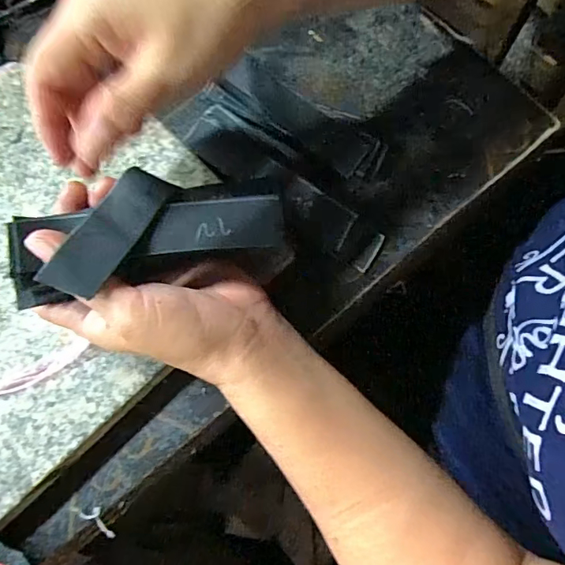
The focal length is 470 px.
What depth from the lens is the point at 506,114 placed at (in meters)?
0.319

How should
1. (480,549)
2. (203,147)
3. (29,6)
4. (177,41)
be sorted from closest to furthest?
(177,41), (480,549), (203,147), (29,6)

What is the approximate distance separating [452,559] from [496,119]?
0.888ft

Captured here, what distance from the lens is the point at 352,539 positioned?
0.813ft

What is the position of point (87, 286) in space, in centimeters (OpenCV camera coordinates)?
(-8.8, 0.2, 21.3)

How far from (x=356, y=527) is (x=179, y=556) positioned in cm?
35.4

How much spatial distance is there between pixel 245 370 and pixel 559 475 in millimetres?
150

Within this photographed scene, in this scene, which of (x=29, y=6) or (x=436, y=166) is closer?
(x=436, y=166)

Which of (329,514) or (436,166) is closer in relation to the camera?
(329,514)

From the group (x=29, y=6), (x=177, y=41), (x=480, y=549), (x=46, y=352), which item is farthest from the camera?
(x=29, y=6)

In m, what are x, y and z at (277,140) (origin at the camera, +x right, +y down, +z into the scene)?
(-0.003, -0.096, 0.317)

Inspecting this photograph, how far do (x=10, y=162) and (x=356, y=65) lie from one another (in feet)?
0.836

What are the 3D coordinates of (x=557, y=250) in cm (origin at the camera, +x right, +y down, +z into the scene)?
(18.2, -2.1, 31.2)

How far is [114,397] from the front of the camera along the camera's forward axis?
273 millimetres

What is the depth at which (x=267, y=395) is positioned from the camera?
23.9 cm

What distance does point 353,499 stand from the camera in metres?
0.245

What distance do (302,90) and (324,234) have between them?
0.372 feet

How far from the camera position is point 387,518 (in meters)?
0.243

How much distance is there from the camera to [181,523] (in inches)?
21.77

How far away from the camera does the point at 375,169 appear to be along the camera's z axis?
1.014 feet

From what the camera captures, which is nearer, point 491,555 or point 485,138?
point 491,555

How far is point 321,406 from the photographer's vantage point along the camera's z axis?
0.823ft

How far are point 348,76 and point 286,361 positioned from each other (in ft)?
0.716
